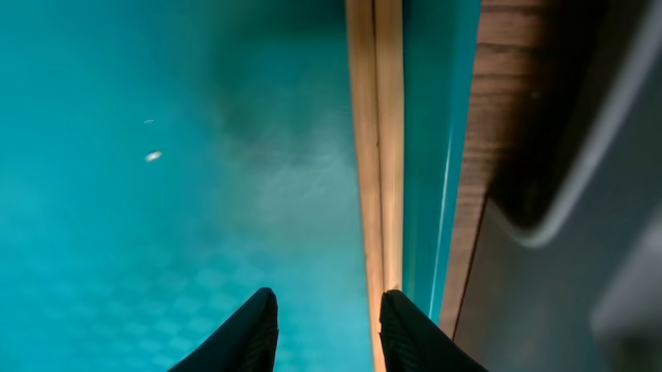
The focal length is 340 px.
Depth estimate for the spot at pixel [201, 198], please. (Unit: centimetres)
12.5cm
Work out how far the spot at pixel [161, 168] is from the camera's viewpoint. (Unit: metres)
0.118m
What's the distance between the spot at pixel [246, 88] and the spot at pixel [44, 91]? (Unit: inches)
2.5in
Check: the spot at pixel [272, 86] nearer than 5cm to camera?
no
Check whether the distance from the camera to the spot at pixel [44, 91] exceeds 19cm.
no
